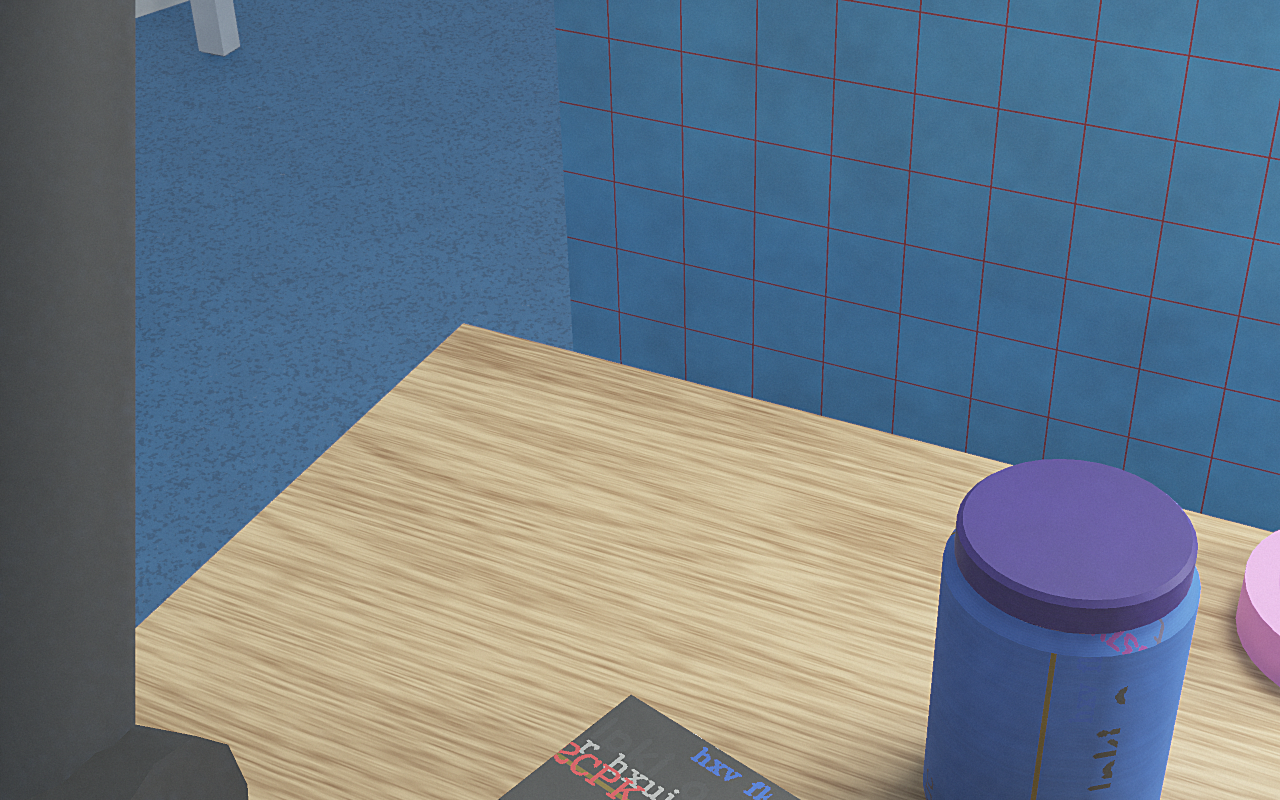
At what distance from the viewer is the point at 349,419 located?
2260mm

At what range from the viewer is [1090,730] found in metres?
0.613

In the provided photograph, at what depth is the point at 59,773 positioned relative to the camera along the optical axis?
17.44 inches

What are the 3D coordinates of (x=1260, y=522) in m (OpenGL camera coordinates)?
(0.341, -0.067, -0.988)

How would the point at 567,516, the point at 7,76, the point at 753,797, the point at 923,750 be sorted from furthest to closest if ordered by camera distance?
the point at 567,516 > the point at 923,750 > the point at 753,797 > the point at 7,76

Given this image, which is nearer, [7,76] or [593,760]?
[7,76]

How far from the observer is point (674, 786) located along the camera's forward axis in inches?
23.96

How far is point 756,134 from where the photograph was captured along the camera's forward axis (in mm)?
1005

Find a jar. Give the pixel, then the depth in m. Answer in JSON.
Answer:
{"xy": [1060, 637], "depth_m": 0.596}

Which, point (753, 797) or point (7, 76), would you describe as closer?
point (7, 76)

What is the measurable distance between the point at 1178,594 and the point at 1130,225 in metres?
0.373

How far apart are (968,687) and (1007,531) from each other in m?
0.058

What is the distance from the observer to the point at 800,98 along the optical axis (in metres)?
0.980

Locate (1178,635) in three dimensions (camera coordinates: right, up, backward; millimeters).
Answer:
(181, -79, -604)

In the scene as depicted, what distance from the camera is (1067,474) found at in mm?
643

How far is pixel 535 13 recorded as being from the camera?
10.897ft

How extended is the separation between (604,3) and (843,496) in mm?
329

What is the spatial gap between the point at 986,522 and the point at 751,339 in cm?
47.2
